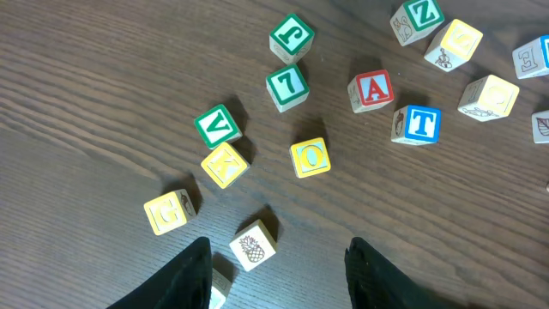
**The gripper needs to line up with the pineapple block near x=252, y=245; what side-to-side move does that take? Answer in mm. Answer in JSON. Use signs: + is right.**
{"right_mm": -20}

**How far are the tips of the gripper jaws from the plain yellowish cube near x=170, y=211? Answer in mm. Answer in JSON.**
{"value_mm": 171}

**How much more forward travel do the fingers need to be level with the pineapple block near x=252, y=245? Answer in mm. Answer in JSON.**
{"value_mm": 109}

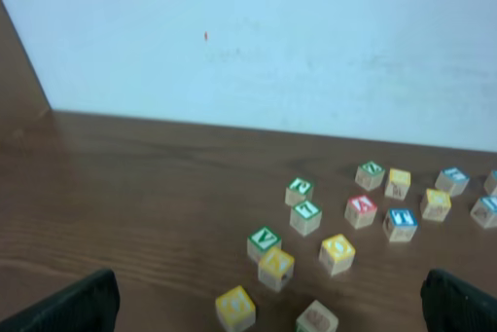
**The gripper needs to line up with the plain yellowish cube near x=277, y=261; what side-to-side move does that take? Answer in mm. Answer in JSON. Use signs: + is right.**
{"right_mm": 11}

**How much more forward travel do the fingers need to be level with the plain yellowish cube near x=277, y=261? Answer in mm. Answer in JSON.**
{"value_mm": 201}

